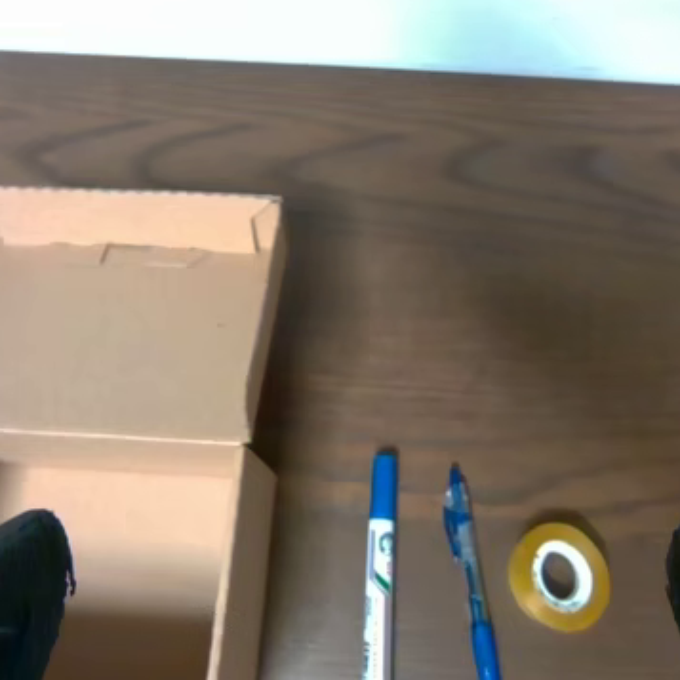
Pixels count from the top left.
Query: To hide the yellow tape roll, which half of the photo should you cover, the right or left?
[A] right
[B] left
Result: A
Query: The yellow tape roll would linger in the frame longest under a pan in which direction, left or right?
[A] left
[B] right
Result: B
